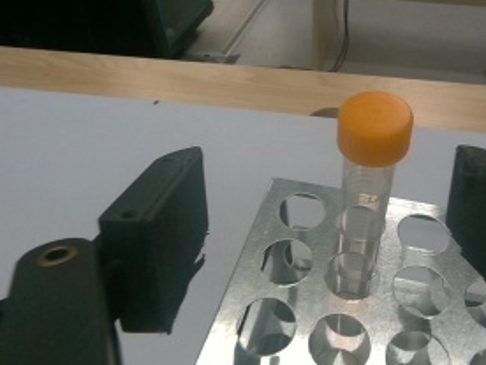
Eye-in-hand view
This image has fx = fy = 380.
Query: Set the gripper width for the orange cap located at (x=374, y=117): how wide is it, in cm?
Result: Approx. 1.9 centimetres.
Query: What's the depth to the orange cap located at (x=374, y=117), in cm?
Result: Approx. 10.4 centimetres.
